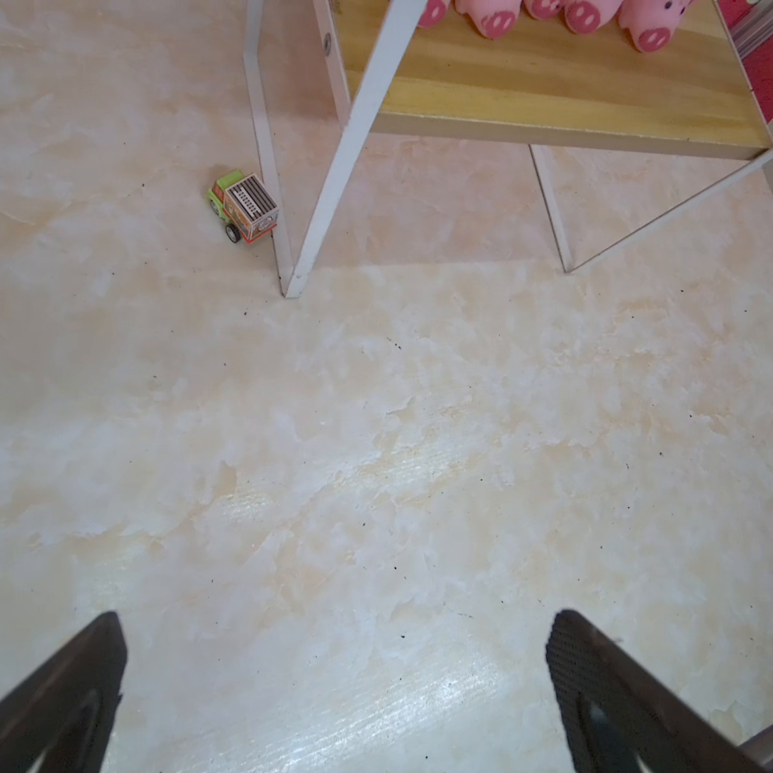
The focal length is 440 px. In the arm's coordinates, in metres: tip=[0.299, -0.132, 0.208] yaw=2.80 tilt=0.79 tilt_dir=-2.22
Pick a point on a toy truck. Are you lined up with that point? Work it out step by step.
Toy truck: pixel (242, 201)
Spot straight below the gripper: (244, 557)
Gap right in the image ≈ -0.015 m
Gap up in the image ≈ 0.213 m
Image right, in the arm's axes = (cos(yaw), sin(yaw)) = (cos(2.80), sin(2.80)) = (-0.942, 0.335)
Image up, in the arm's axes = (-sin(yaw), cos(yaw)) = (-0.335, -0.942)
Move = gap right * image right + gap up * image up = -0.015 * (-0.942, 0.335) + 0.213 * (-0.335, -0.942) = (-0.057, -0.206) m
New position = tip + move = (0.299, -0.132) + (-0.057, -0.206) = (0.242, -0.338) m
Distance to move = sqrt((-0.057)^2 + (-0.206)^2) = 0.214 m
Lined up (within 0.02 m)? 0.214 >= 0.02, so no
